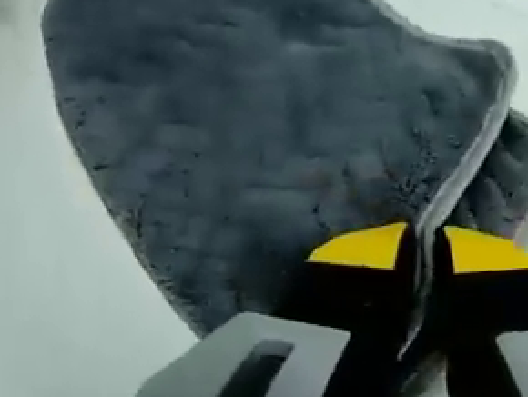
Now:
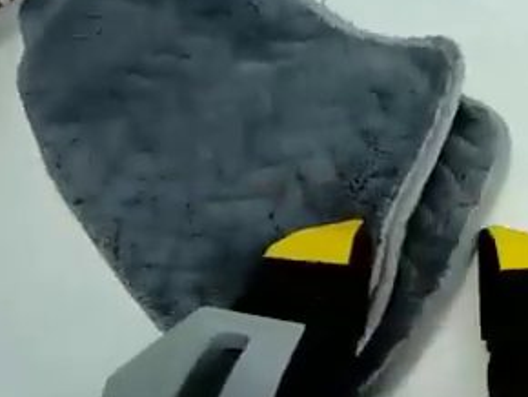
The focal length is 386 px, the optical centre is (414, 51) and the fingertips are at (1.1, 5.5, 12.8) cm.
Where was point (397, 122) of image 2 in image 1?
[448, 128]
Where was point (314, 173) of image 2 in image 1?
[361, 170]
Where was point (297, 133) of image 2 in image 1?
[345, 125]
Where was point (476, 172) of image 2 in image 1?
[524, 188]
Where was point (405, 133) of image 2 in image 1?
[455, 141]
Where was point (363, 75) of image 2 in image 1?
[414, 72]
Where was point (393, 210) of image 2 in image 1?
[427, 212]
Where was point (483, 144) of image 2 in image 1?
out of view
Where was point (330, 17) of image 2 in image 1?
[384, 7]
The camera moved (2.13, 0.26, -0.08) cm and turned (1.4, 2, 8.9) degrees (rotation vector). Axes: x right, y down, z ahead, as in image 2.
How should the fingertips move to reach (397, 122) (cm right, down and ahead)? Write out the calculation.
Match in image 1: (448, 128)
Lens distortion: small
Without the rotation = (448, 128) rotated by (-1.4, -2, -8.9) degrees = (447, 132)
Disparity in x = 447 − 397 = 50 px
Pixels from centre = 447 − 414 = 33 px
Depth = (focal length × move right − pixels from centre × move ahead) / disparity = (386 × 2.13 − 33 × (-0.08)) / 50 = (822.18 − (-2.64)) / 50 = 824.82 / 50 = 16.5 cm
Right of the camera = (x − centre x) × depth / focal length = (397 − 414) × 16.5 / 386 = -0.7 cm
Down from the camera = (y − centre y) × depth / focal length = (122 − 51) × 16.5 / 386 = 3.0 cm
Offset = (right, down, depth) − fingertips = (-0.7, 3.0, 16.5) − (1.1, 5.5, 12.8) = (-1.8, -2.5, 3.7) cm
Would the fingertips close on that exact spot? no
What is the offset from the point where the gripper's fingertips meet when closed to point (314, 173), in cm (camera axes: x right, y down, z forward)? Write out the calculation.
Match in image 1: (361, 170)
Lens distortion: too large to triangulate
Depth ≈ 13.6 cm
Right of the camera ≈ -3.8 cm
Down from the camera ≈ 4.6 cm
Offset = (right, down, depth) − fingertips = (-3.8, 4.6, 13.6) − (1.1, 5.5, 12.8) = (-4.9, -0.9, 0.8) cm
Would the fingertips close on that exact spot? maybe
